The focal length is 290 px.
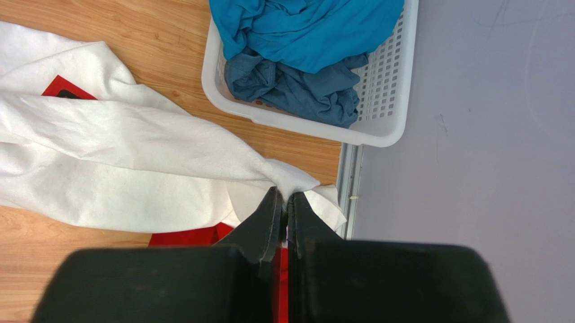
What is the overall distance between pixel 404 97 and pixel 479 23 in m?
0.118

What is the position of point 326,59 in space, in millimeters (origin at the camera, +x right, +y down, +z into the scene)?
(50, -117, 336)

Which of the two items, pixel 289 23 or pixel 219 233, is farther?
pixel 219 233

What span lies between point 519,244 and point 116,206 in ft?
1.403

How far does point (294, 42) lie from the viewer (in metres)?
0.322

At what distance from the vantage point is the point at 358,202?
513mm

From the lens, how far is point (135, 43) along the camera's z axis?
0.386 meters

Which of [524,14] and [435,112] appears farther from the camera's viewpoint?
[435,112]

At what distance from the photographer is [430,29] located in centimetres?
42.5

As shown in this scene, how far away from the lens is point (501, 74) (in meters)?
0.310

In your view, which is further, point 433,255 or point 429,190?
point 429,190

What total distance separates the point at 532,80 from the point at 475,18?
123 millimetres

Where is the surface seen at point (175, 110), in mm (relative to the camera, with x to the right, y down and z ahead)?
(-145, -68, 388)

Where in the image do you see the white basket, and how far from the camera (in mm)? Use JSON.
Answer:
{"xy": [385, 100], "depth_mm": 410}

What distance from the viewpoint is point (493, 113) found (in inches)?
12.21

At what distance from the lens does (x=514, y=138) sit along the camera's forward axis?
0.936ft

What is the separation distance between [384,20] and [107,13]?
0.364 metres

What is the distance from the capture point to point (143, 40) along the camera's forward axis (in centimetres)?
39.0
